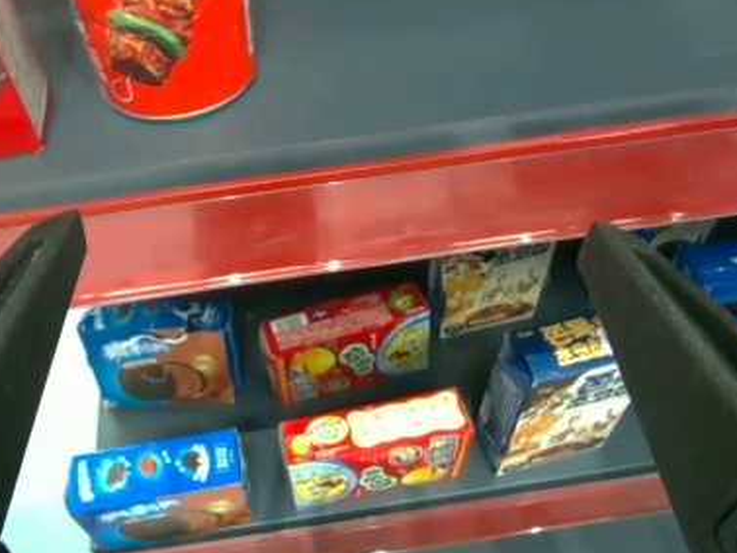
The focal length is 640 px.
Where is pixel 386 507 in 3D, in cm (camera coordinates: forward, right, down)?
(54.1, 1.4, 19.3)

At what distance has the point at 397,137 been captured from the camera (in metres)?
0.241

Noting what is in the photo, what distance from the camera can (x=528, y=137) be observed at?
0.814ft

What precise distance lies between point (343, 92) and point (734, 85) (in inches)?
5.81

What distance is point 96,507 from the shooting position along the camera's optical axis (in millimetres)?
454

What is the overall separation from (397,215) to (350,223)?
1.8 centimetres

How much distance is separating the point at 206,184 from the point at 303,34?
9.7cm

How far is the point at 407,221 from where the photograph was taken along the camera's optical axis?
0.806 feet

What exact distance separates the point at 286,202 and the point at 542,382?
302 millimetres

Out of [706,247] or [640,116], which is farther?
[706,247]

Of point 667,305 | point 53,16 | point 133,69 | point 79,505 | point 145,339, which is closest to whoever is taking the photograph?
point 667,305

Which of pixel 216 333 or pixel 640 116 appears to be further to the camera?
pixel 216 333

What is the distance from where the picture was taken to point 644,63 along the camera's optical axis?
271 millimetres

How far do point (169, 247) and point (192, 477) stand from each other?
29.5cm

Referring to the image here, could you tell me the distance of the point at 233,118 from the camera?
246 mm

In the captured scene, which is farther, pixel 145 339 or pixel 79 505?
pixel 145 339

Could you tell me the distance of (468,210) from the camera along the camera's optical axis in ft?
0.814

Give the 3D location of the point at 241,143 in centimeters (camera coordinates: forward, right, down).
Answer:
(23.6, -4.8, -5.0)

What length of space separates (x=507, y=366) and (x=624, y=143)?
0.905 feet

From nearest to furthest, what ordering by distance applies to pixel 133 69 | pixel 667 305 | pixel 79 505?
pixel 667 305
pixel 133 69
pixel 79 505

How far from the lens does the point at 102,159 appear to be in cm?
22.9

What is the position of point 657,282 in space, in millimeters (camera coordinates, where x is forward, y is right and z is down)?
(114, 48, 1)

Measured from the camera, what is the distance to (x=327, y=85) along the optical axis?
26.0 cm
